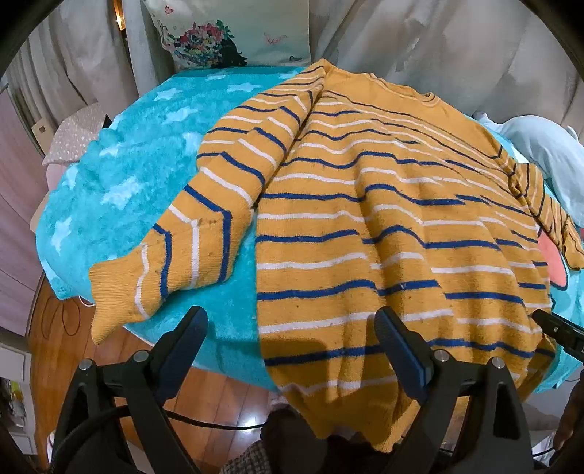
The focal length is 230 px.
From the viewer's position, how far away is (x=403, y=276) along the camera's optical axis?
130 millimetres

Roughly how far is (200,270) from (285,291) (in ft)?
0.190

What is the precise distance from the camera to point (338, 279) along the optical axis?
0.144 m

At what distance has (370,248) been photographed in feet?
0.512

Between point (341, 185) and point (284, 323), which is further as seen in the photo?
point (341, 185)

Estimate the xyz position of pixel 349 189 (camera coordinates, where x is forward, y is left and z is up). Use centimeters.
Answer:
(18.4, -4.9, 4.8)

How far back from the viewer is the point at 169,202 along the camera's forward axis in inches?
7.50

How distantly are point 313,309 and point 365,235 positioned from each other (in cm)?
6.8

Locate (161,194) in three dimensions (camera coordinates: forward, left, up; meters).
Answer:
(0.196, 0.130, 0.051)

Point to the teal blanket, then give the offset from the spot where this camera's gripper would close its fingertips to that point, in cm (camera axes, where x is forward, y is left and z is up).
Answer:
[138,175], offset (8.0, 17.9, 11.8)

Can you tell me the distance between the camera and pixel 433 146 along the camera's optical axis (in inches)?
8.79

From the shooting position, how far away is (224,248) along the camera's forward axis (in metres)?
0.150

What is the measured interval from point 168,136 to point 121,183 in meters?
0.090

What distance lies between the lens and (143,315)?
0.124 meters

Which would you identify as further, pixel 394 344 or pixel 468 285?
pixel 468 285

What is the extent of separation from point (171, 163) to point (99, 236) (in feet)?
0.380

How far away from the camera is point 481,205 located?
15.3cm

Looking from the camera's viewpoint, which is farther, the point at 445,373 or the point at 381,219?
the point at 381,219
